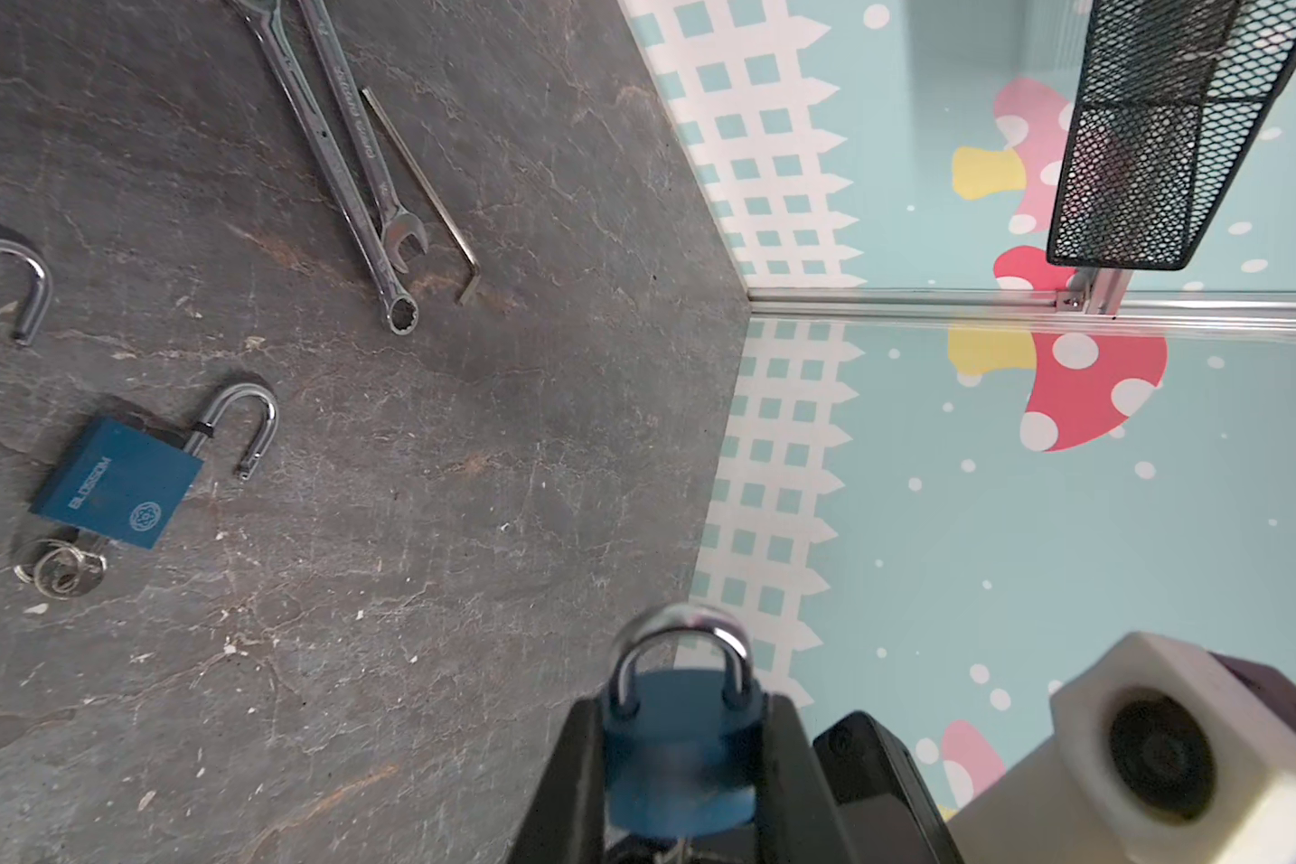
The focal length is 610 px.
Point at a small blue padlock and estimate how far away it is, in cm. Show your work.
Location: (681, 720)
Edges: (603, 724), (762, 717)
Span in the image = √((762 − 603)² + (724 − 717)²) = 159 px
Actual span ≈ 2.3 cm
Distance from the camera = focal length × actual span ÷ span in the image = 610 × 2.3 ÷ 159 = 8.8 cm
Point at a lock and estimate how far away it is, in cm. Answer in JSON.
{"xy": [121, 480], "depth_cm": 21.6}
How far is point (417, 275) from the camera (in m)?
0.342
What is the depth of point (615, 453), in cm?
55.7
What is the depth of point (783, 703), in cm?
8.8
